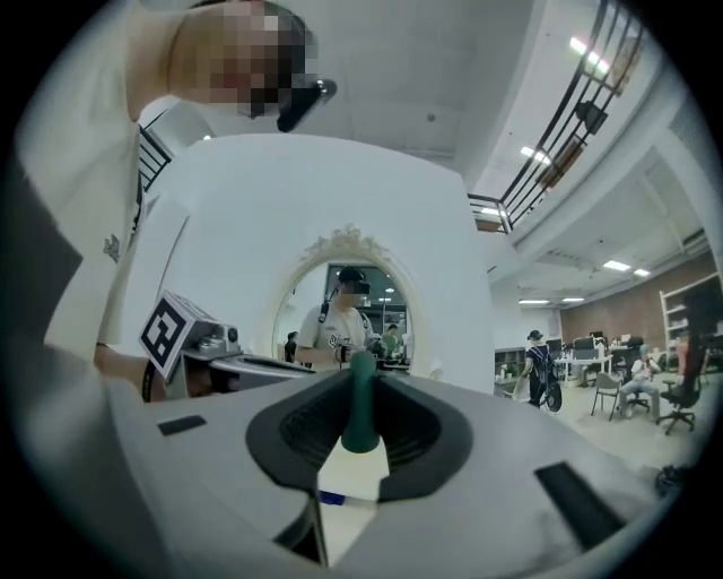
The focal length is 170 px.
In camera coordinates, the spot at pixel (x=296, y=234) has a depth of 0.625 m.
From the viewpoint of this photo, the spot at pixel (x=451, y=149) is 3.514 m away.
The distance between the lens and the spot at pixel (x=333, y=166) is 0.761 m.
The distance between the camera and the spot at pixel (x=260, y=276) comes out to 0.585 m.
